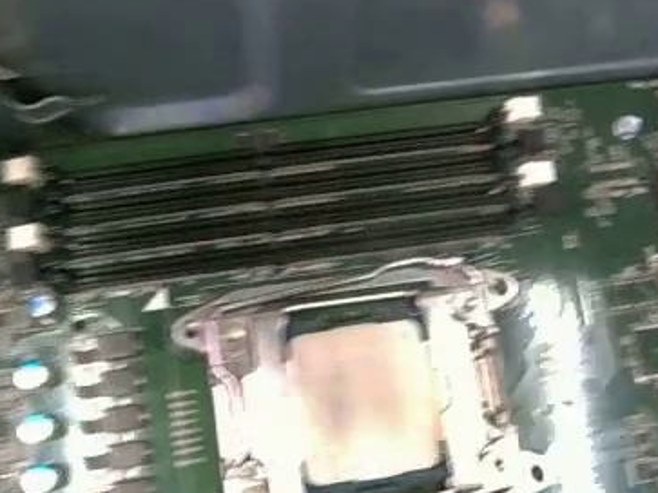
viewer distance to the cpu cover at 492,363	8.2 inches
depth of point 234,287	8.5 inches
point 644,144 camera depth	9.2 inches
point 405,171 depth estimate	8.8 inches
point 26,118 depth	8.1 inches
